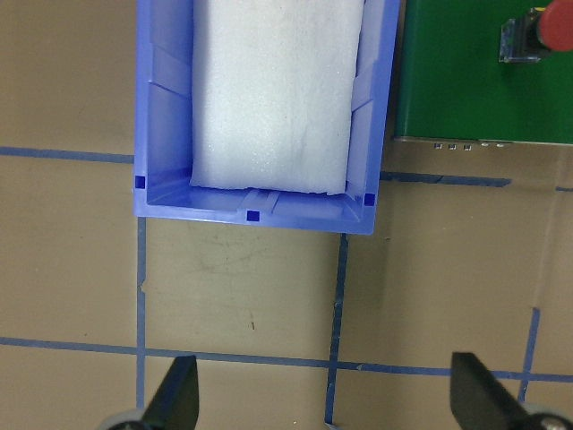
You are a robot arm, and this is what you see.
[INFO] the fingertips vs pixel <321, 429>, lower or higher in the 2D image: higher
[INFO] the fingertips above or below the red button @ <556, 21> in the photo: below
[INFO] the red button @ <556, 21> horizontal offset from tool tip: 18.3 centimeters right
